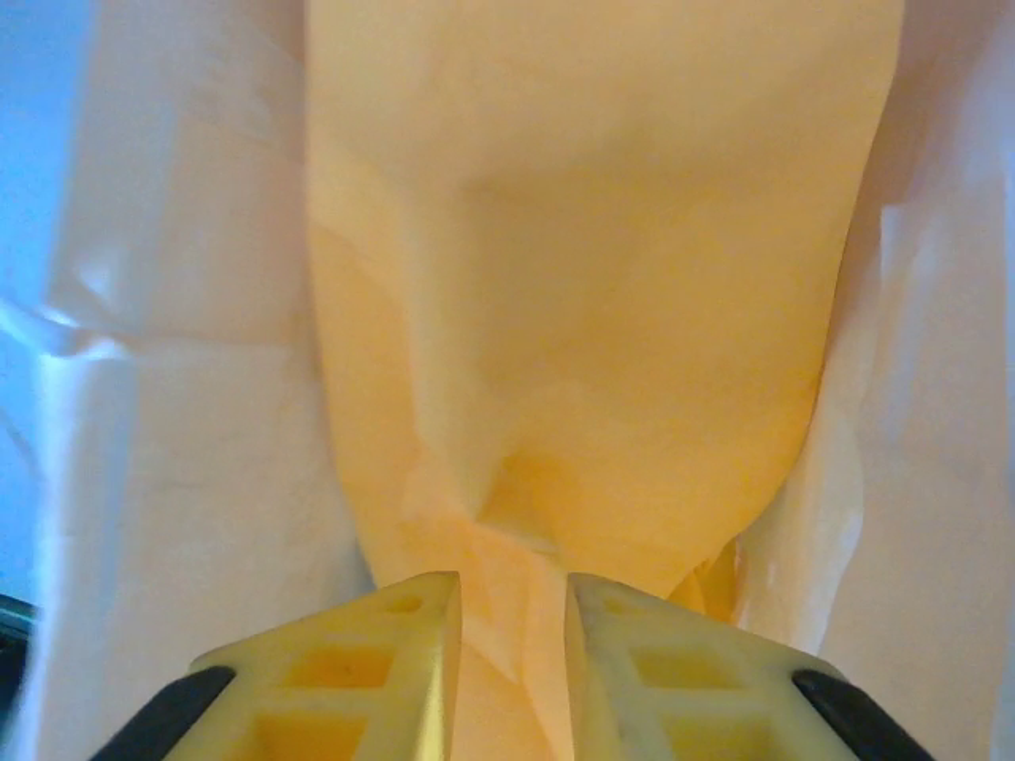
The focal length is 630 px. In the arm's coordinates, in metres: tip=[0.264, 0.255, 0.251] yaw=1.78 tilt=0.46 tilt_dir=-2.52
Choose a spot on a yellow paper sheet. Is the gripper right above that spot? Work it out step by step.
Yellow paper sheet: at (582, 205)
Going straight down, the gripper lands at: (539, 549)
Gap right in the picture ≈ 0.008 m
Gap up in the picture ≈ 0.063 m
Picture right, in the arm's axes = (cos(yaw), sin(yaw)) = (cos(1.78), sin(1.78)) = (-0.208, 0.978)
Picture up, in the arm's axes = (-sin(yaw), cos(yaw)) = (-0.978, -0.208)
Move = gap right × picture right + gap up × picture up = 0.008 × (-0.208, 0.978) + 0.063 × (-0.978, -0.208) = (-0.063, -0.005) m
New position = tip + move = (0.264, 0.255) + (-0.063, -0.005) = (0.201, 0.250) m
Distance to move = √((-0.063)² + (-0.005)²) = 0.063 m
Lined up (within 0.02 m)? 0.063 ≥ 0.02, so no
